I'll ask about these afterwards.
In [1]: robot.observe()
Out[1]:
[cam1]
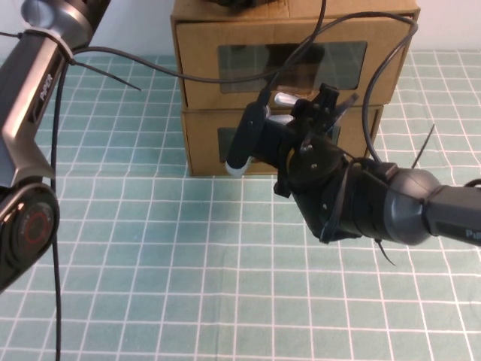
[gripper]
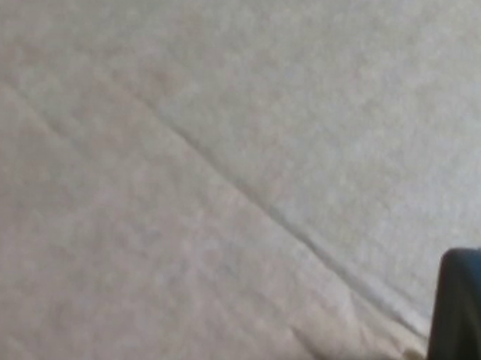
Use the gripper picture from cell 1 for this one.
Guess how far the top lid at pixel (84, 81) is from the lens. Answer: Roughly 13.7 cm from the viewpoint.
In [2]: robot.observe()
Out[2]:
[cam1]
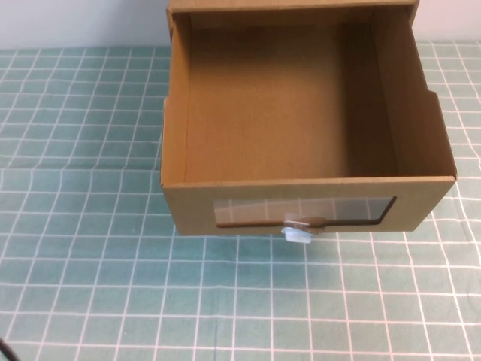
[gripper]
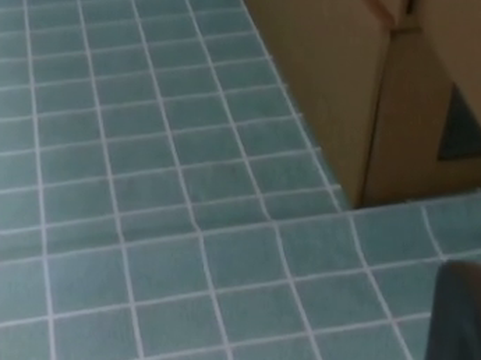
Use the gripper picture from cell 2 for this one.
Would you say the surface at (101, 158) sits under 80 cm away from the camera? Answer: yep
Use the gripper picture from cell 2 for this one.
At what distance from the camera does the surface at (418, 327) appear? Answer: The surface at (418, 327) sits about 49.8 cm away.
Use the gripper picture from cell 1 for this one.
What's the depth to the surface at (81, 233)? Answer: About 12.1 cm from the camera.
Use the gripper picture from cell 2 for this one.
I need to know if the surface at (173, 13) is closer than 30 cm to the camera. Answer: nope
